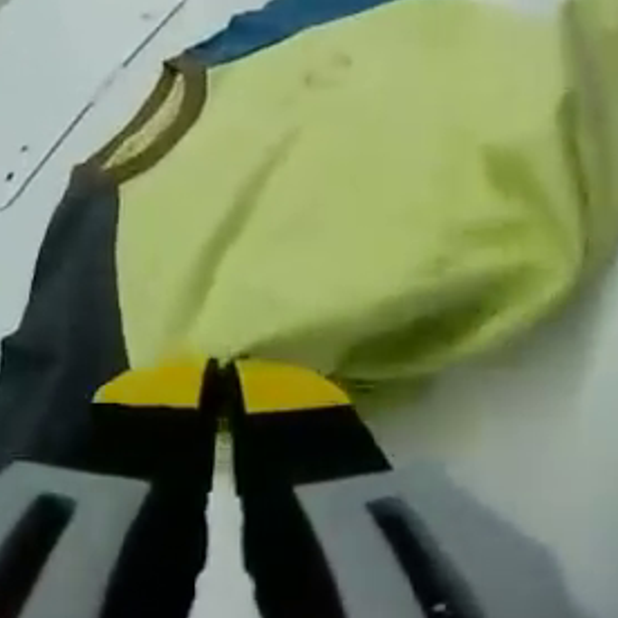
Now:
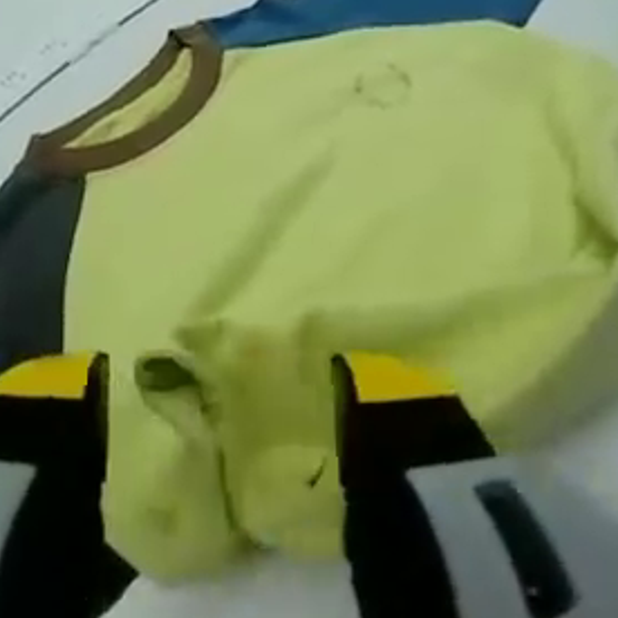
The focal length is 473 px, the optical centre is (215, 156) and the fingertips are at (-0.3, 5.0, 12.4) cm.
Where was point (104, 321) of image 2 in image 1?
[146, 301]
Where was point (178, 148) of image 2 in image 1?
[182, 153]
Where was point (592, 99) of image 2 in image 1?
[510, 47]
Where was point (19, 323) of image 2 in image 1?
[87, 309]
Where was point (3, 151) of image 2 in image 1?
[52, 182]
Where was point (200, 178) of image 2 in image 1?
[201, 171]
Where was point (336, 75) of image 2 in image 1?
[294, 71]
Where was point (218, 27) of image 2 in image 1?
[200, 52]
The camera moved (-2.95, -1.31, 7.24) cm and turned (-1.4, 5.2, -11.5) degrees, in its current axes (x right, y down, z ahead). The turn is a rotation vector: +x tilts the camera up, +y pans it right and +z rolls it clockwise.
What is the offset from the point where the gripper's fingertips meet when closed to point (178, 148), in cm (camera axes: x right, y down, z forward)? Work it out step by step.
Match in image 1: (182, 153)
Lens distortion: small
With the camera's turn undone = (182, 153) rotated by (1.4, -5.2, 11.5) degrees = (141, 130)
Parallax in x = 141 − 178 = -37 px
Pixels from centre = 141 − 215 = -74 px
Depth = (focal length × move right − pixels from centre × move ahead) / parallax = (473 × (-2.95) − (-74) × 7.24) / (-37) = (-1395.35 − (-535.76)) / (-37) = -859.59 / (-37) = 23.2 cm
Right of the camera = (x − centre x) × depth / focal length = (178 − 215) × 23.2 / 473 = -1.8 cm
Down from the camera = (y − centre y) × depth / focal length = (148 − 156) × 23.2 / 473 = -0.4 cm
From the fingertips = (right, down, depth) − fingertips = (-1.8, -0.4, 23.2) − (-0.3, 5.0, 12.4) = (-1.5, -5.4, 10.8) cm
Between the fingers? no
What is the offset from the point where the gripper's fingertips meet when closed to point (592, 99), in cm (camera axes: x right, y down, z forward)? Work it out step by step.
Match in image 1: (510, 47)
Lens distortion: too large to triangulate
Depth by eye ≈ 16.6 cm
Right of the camera ≈ 17.5 cm
Down from the camera ≈ -2.6 cm
From the fingertips = (right, down, depth) − fingertips = (17.5, -2.6, 16.6) − (-0.3, 5.0, 12.4) = (17.8, -7.6, 4.2) cm
Between the fingers? no
